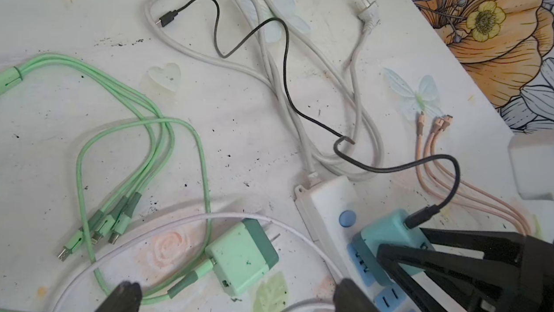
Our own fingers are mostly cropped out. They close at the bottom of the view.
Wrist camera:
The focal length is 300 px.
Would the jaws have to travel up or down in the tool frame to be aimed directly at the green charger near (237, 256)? down
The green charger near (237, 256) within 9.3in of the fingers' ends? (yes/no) yes
